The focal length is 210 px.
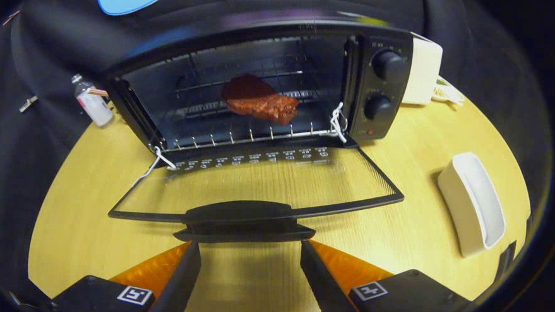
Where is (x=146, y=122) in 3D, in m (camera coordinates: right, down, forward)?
(-0.162, -0.051, 0.220)

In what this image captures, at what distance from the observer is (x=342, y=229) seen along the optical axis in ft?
0.689

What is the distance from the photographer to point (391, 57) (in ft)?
0.524

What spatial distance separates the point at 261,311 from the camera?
0.152m

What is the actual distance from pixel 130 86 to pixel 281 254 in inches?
10.69

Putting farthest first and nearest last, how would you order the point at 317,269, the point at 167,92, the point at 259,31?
the point at 167,92 → the point at 259,31 → the point at 317,269

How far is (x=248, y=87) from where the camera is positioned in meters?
0.234

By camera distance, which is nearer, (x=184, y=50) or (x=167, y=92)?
(x=184, y=50)

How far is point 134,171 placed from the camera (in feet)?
0.962

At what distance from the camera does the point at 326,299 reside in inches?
3.22

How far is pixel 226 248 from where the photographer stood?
0.204m

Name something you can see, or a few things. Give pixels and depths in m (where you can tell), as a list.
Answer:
- door handle [244, 219]: 0.165 m
- wooden table [90, 230]: 0.215 m
- wire rack [247, 131]

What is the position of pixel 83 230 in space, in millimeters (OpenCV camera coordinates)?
(-331, 150, 214)

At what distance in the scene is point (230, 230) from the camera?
174mm

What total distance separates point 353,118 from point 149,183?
30.6 centimetres

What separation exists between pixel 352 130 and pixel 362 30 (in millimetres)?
142

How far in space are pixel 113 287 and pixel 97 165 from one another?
1.342 ft

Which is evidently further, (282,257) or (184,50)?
(282,257)
